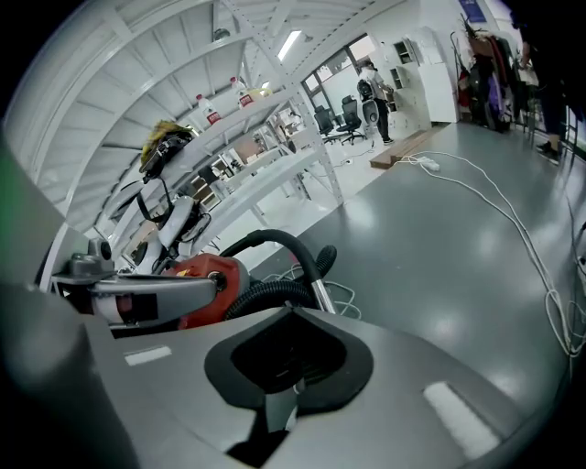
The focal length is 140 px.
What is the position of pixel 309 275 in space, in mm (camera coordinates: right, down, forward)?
(32, 77, 274)

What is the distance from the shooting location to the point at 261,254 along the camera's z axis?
3.549 feet

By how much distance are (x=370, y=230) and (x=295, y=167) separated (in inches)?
19.80

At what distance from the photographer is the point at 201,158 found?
88.0 cm

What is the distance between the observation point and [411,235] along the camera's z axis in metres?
0.49

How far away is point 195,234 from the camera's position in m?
0.66

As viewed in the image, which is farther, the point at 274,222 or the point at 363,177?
the point at 363,177

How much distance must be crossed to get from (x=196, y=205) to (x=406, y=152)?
6.799ft

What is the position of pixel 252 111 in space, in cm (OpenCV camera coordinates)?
(-18.8, -56.9, 48.0)

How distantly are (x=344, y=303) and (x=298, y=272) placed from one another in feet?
0.91

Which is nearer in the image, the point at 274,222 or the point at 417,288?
the point at 417,288

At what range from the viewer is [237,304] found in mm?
218

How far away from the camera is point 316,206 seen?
119.9 cm

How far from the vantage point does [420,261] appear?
1.335ft

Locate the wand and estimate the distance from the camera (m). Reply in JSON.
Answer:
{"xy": [323, 296], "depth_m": 0.248}

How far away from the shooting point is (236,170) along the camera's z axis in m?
1.16

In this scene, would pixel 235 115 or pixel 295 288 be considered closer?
pixel 295 288

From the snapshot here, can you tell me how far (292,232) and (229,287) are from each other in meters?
0.84
